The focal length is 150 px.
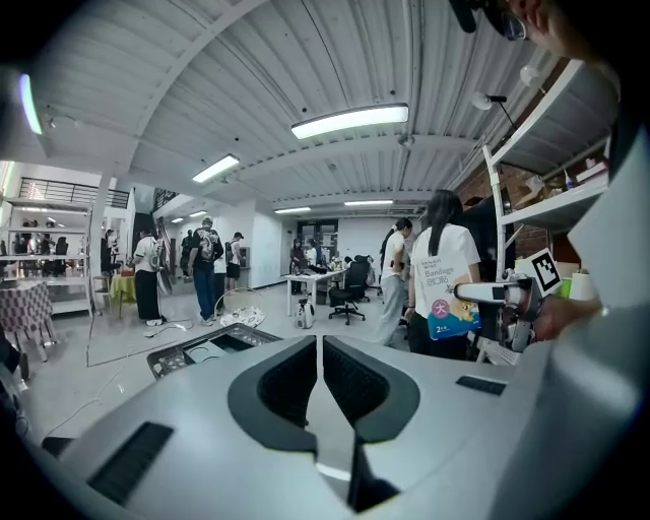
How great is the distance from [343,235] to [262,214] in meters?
2.641

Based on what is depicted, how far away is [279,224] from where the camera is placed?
5219mm

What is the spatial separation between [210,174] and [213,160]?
0.512m

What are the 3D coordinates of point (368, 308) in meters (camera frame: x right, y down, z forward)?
(1.013, 1.051, 3.223)

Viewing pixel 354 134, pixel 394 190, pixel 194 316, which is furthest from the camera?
pixel 394 190

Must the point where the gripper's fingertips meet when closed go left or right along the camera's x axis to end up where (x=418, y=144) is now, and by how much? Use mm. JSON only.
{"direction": "right", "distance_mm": 1311}

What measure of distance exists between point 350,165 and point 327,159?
458mm

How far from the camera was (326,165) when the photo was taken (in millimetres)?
2596

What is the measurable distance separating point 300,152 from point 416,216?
4.181 metres

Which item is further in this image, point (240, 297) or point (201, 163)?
point (240, 297)

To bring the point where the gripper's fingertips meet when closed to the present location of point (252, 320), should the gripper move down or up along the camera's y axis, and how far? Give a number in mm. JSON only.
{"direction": "down", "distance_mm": 535}

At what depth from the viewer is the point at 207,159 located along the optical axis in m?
2.104

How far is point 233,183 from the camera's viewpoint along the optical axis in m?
2.812

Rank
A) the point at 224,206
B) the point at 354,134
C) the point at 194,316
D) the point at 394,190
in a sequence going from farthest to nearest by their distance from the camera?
the point at 224,206, the point at 394,190, the point at 194,316, the point at 354,134

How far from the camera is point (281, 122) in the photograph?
1540mm

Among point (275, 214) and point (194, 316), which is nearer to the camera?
point (194, 316)

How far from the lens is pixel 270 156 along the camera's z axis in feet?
7.542

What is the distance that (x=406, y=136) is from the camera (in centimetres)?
129.8

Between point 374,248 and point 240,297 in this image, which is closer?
point 240,297

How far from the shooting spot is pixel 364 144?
183.3 centimetres

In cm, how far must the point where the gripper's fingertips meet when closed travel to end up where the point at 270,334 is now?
92.0

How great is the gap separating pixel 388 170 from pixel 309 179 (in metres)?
1.689

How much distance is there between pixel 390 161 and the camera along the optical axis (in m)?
2.319

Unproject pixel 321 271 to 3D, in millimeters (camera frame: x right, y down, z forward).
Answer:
(-19, 226, 3154)

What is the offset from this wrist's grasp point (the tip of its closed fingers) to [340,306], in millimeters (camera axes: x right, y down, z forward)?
(395, 942, 3144)

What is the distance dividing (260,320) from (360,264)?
2.010 meters

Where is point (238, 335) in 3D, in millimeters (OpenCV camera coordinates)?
(-514, 459, 813)
